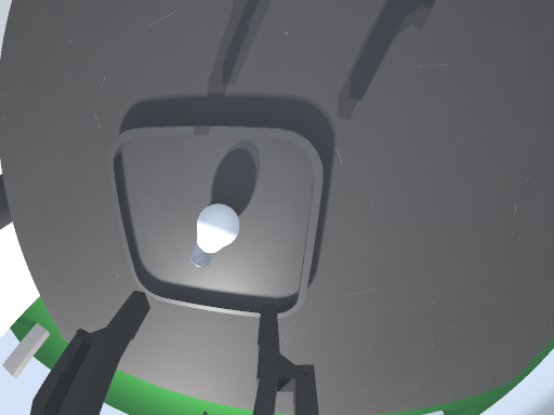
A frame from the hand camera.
[request] Let me know whether the bulb @ <213, 232> is farther from the camera than 30 cm.
[reply] No.
[request] Let me know whether the point at <143, 349> is farther from the camera than 46 cm.
[reply] No.
[request] Let me know whether the tray @ <231, 176> is farther from the camera than 7 cm.
[reply] Yes.
[request] Let me know whether the point at <212, 275> is farther from the camera than 10 cm.
[reply] Yes.
[request] Let me know whether the point at <58, 190> is farther from the camera than 8 cm.
[reply] Yes.
[request] Let me know whether the point at <403, 362> is farther from the camera than 10 cm.
[reply] Yes.
